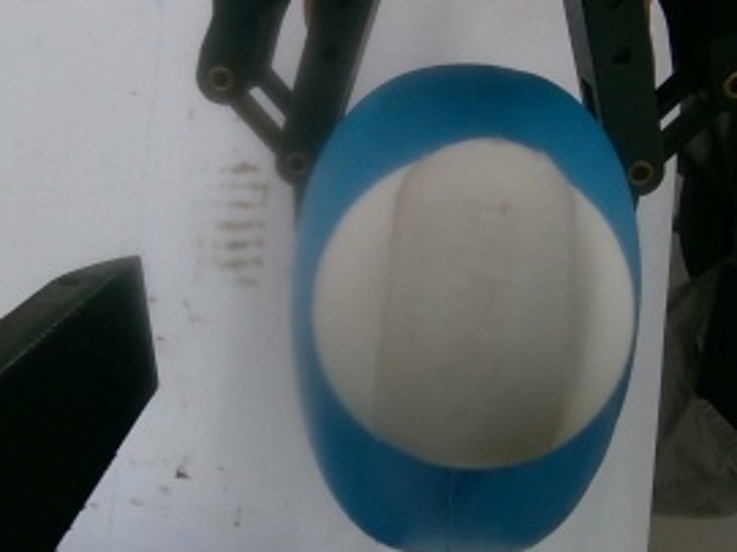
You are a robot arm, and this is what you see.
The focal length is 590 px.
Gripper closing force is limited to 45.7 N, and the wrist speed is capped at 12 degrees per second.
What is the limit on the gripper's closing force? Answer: 45.7 N
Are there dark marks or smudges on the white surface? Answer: Yes, there are several brownish and dark marks on the white surface.
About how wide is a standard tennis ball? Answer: A standard tennis ball is about 6.7 centimetres in diameter.
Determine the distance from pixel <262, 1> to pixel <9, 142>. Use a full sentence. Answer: The direct distance between pixel <262, 1> and pixel <9, 142> works out to 34.0 cm.
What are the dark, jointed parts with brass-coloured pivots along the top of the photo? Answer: They look like the linkages of a robot gripper.
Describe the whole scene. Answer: A rounded blue object with a large whitish circular area sits near the centre, with dark jointed gripper parts above it. A dark, angular piece juts in from the left over a white surface marked with smudges. Dark and greyish clutter is visible along the right edge.
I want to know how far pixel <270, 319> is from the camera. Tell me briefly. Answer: The scene depth at pixel <270, 319> is 34.0 cm.
